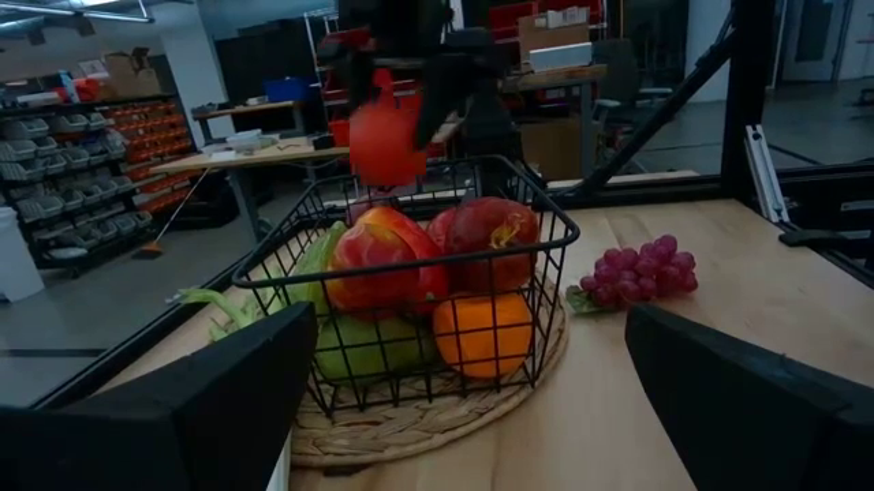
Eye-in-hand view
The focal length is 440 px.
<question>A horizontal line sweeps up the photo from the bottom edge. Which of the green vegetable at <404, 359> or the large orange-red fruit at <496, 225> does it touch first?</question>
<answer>The green vegetable</answer>
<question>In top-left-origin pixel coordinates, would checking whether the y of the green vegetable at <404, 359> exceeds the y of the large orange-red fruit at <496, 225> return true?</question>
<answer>Yes</answer>
